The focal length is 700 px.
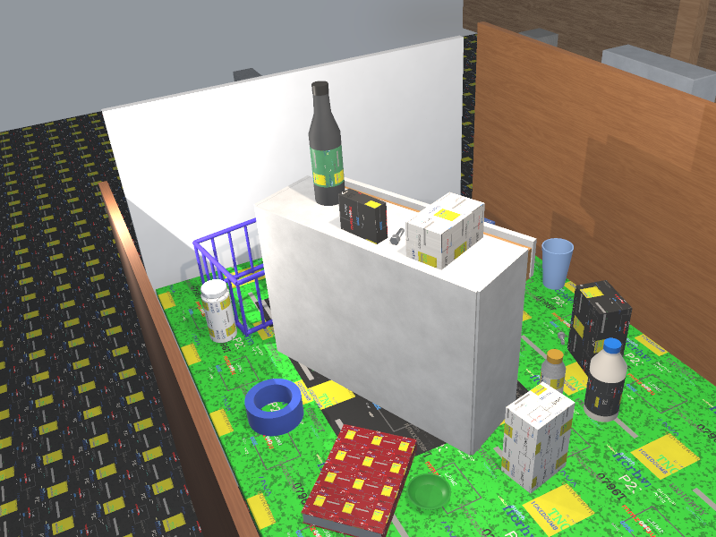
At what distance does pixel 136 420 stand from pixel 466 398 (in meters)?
1.731

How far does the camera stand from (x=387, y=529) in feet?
3.793

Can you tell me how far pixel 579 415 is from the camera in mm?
1355

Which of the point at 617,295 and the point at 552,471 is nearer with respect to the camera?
the point at 552,471

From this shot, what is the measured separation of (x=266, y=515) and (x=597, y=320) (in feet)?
2.353

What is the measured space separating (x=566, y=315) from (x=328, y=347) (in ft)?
1.884

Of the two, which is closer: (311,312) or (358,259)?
(358,259)

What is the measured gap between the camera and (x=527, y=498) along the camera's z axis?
47.40 inches

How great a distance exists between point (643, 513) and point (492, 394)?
0.310m

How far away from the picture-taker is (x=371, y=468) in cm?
124.2

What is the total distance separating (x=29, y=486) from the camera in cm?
235.7

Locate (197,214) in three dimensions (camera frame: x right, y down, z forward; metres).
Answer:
(-0.406, -0.137, 1.771)

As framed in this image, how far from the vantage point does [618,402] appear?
132.0cm

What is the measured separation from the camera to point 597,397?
131.3 centimetres

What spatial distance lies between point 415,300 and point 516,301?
0.179 m

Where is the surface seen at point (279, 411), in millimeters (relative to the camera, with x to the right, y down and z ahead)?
(-150, 274, 1348)

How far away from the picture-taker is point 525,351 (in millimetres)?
1522

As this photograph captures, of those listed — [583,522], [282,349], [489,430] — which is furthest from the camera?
[282,349]

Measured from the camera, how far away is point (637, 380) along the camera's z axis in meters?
1.425

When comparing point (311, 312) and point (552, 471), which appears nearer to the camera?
point (552, 471)

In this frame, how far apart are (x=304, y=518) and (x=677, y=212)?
3.119 ft

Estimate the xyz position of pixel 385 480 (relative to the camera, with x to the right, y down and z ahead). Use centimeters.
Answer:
(4.7, 36.8, 121.8)

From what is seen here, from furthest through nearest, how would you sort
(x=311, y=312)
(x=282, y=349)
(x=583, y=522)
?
(x=282, y=349) → (x=311, y=312) → (x=583, y=522)
